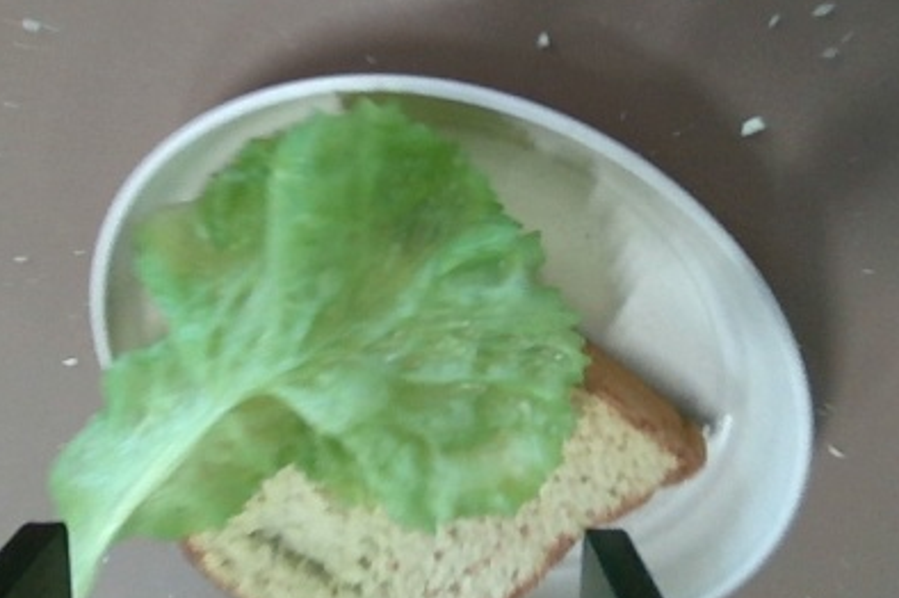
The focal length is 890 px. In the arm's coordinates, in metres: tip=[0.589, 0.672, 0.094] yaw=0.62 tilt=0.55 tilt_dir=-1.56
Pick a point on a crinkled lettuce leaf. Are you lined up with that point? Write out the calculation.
Crinkled lettuce leaf: pixel (370, 336)
Spot straight below the gripper: (384, 444)
Offset right in the image ≈ -0.004 m
Offset up in the image ≈ 0.024 m
Image right, in the arm's axes = (cos(yaw), sin(yaw)) = (cos(0.62), sin(0.62)) = (0.814, 0.581)
Image up, in the arm's axes = (-sin(yaw), cos(yaw)) = (-0.581, 0.814)
Move = offset right × image right + offset up × image up = -0.004 × (0.814, 0.581) + 0.024 × (-0.581, 0.814) = (-0.017, 0.017) m
Target = tip + move = (0.589, 0.672) + (-0.017, 0.017) = (0.572, 0.689) m
Distance to move = √((-0.017)² + 0.017²) = 0.024 m
Lined up (within 0.02 m)? 0.024 ≥ 0.02, so no
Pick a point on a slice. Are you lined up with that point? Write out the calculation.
Slice: pixel (370, 590)
Spot straight below the gripper: (384, 444)
Offset right in the image ≈ -0.016 m
Offset up in the image ≈ -0.095 m
Image right, in the arm's axes = (cos(yaw), sin(yaw)) = (cos(0.62), sin(0.62)) = (0.814, 0.581)
Image up, in the arm's axes = (-sin(yaw), cos(yaw)) = (-0.581, 0.814)
Move = offset right × image right + offset up × image up = -0.016 × (0.814, 0.581) + (-0.095) × (-0.581, 0.814) = (0.042, -0.087) m
Target = tip + move = (0.589, 0.672) + (0.042, -0.087) = (0.631, 0.585) m
Distance to move = √(0.042² + (-0.087)²) = 0.097 m
Lined up (within 0.02 m)? 0.097 ≥ 0.02, so no
